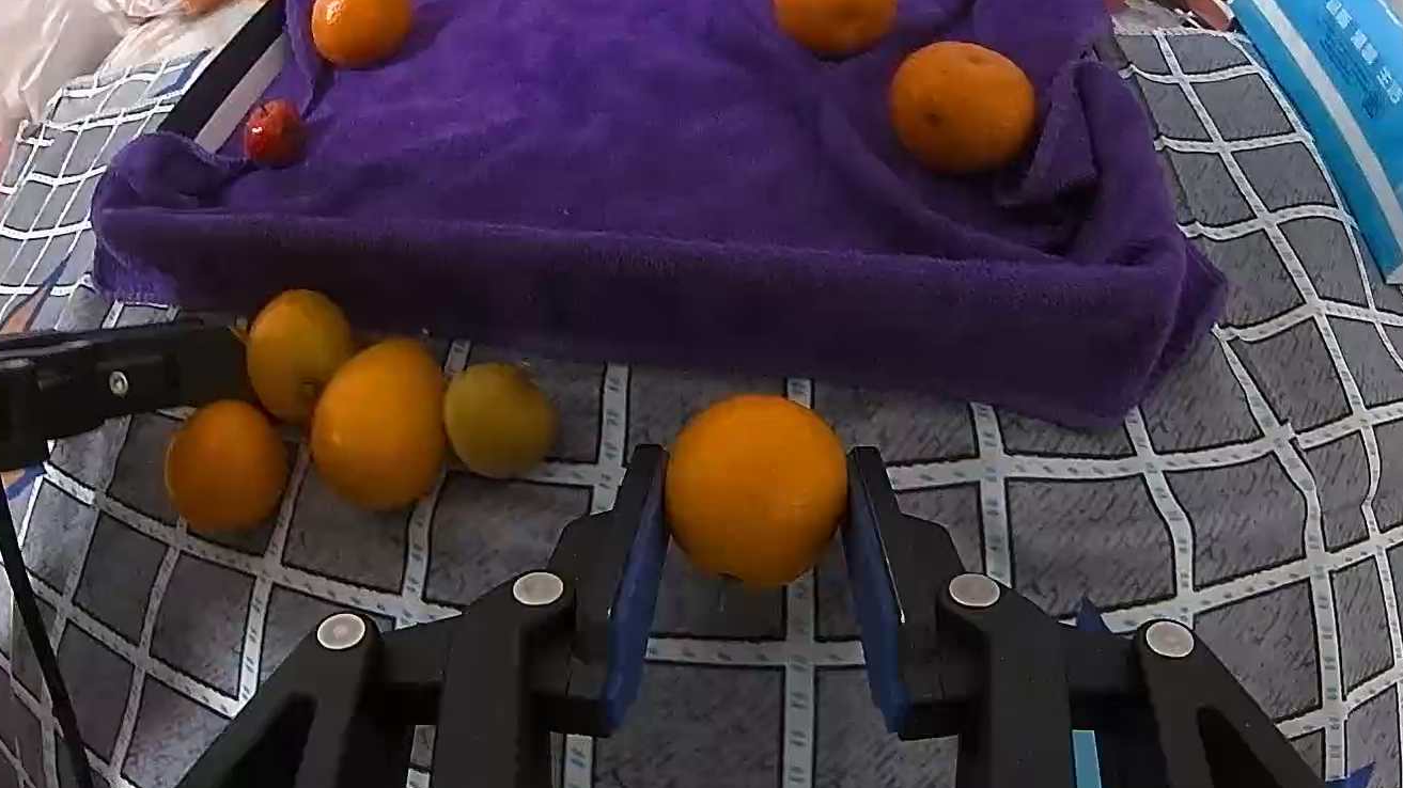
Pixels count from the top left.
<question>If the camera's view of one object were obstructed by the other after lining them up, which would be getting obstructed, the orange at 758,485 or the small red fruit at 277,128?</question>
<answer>the small red fruit</answer>
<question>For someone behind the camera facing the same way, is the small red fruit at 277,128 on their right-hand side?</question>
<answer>no</answer>
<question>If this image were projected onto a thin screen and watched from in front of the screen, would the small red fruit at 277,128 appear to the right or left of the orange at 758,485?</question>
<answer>left</answer>
